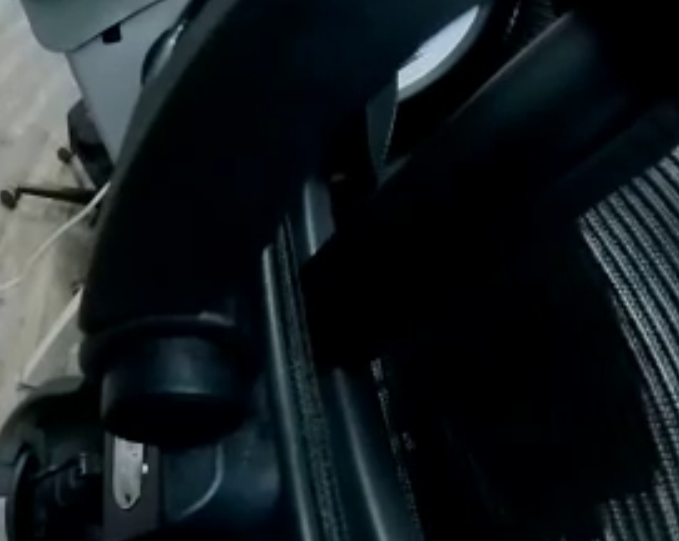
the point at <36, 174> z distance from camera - 1.27 meters
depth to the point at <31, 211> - 1.16 meters
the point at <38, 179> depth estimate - 1.26 meters
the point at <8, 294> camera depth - 0.94 meters
